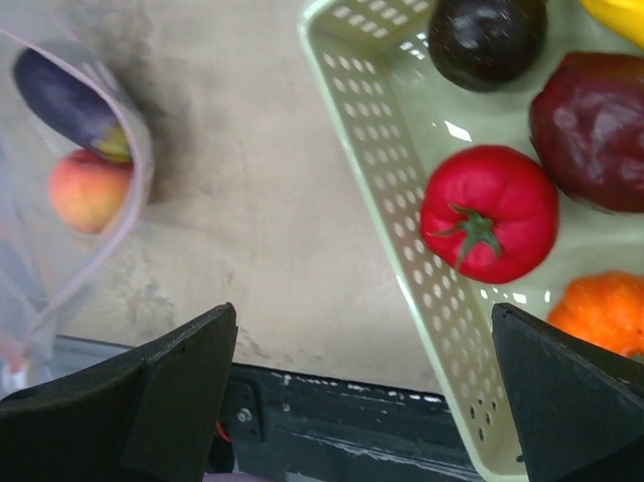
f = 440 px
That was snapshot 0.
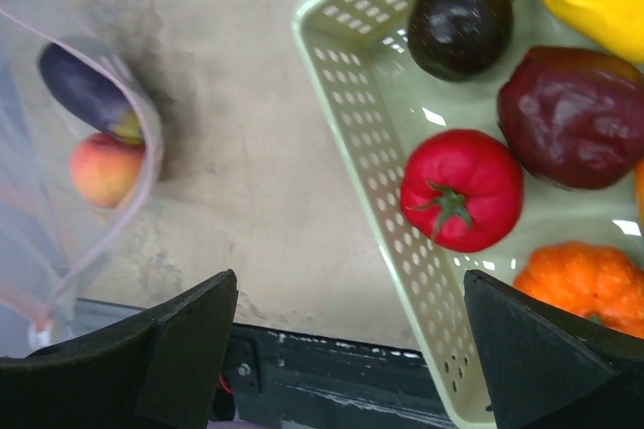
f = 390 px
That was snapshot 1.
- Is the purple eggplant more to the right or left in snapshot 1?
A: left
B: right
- A
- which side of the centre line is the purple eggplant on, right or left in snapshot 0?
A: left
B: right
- A
